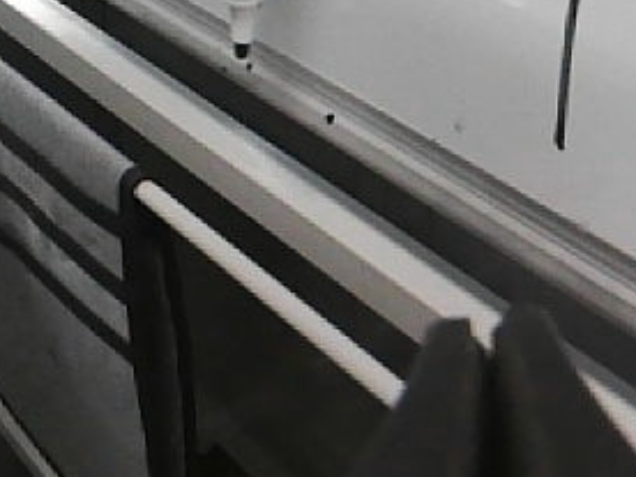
I'm checking: the grey fabric panel at column 3, row 256 further than 50 in from the camera?
no
I'm checking: the point at column 164, row 148 further than 35 in from the camera?
no
I'm checking: the point at column 570, row 28 further than 23 in from the camera?
no
I'm checking: the point at column 74, row 137 further than 50 in from the camera?
no
I'm checking: the point at column 88, row 47 further than 10 in from the camera?
yes
